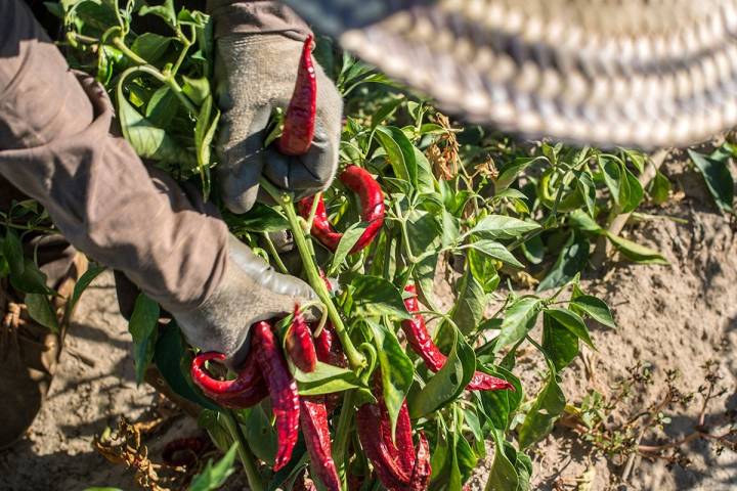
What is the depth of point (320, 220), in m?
1.527
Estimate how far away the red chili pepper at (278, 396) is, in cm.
145.5
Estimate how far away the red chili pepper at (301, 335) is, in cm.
142.9
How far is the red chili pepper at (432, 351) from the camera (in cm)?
154.8
